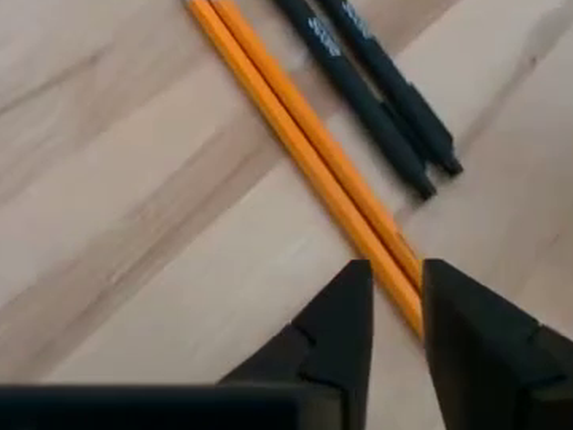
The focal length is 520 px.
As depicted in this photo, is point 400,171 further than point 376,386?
Yes

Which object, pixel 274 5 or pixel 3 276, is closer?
pixel 3 276

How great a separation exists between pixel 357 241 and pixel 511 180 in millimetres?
71

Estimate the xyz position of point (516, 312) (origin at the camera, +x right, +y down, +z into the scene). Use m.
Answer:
(0.034, 0.015, 0.074)

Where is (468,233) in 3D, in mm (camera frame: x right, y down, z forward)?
(67, 7, 182)

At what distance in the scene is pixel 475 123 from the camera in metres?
0.200

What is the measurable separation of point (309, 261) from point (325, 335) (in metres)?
0.098

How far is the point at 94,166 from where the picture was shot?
16.9 cm

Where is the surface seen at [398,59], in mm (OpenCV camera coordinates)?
(46, -64, 205)

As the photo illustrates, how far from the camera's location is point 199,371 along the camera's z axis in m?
0.152

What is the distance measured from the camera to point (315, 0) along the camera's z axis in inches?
8.07

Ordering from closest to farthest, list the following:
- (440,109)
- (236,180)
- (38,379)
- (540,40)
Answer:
(38,379) < (236,180) < (440,109) < (540,40)

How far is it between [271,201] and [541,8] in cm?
17.0

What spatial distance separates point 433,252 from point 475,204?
0.090 feet

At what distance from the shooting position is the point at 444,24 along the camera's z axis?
0.710 ft

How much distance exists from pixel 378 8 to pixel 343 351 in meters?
0.183

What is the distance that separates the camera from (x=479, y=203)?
0.187m

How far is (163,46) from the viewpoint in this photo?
188 millimetres

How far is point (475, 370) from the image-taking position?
0.226 ft

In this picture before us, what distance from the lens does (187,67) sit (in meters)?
0.187

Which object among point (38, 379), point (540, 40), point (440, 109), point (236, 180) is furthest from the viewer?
point (540, 40)

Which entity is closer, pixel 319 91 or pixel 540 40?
pixel 319 91
